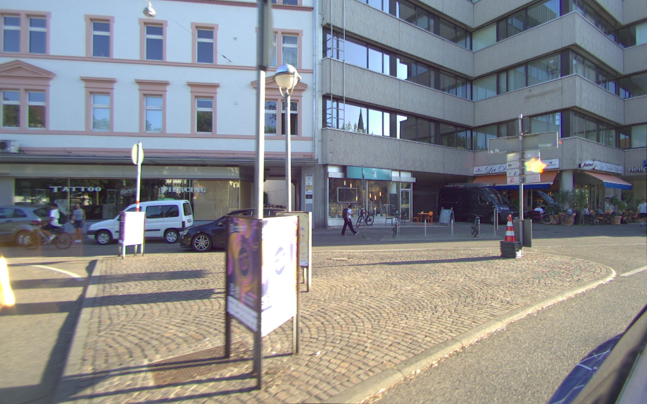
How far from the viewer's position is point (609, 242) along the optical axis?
12.7 m

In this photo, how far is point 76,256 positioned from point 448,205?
2271 cm

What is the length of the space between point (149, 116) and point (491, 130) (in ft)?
81.1

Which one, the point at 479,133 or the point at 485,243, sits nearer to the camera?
the point at 485,243

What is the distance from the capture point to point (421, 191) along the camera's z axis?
28.0 metres

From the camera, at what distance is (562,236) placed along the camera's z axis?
50.8 ft

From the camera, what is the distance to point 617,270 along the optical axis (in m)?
7.05

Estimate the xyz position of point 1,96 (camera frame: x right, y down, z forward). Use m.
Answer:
(-16.51, -5.08, 17.40)

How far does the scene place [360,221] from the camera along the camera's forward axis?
2028 centimetres

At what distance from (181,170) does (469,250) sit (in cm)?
1471

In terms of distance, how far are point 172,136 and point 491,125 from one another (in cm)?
2361

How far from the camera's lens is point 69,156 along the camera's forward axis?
1627 centimetres

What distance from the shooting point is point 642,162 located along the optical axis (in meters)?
25.8

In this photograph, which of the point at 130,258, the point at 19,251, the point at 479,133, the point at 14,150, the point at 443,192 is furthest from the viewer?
the point at 479,133

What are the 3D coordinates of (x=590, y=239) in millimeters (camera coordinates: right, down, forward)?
(11331, 1664, 13953)

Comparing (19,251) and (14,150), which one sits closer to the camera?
(19,251)

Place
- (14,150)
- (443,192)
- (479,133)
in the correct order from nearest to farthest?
(14,150)
(443,192)
(479,133)

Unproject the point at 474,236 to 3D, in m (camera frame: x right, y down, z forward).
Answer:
(7.39, 1.77, 15.89)

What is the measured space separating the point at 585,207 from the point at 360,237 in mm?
16509

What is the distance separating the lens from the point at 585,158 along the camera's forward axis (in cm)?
2169

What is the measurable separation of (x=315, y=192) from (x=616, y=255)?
520 inches

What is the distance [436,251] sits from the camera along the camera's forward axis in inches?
407
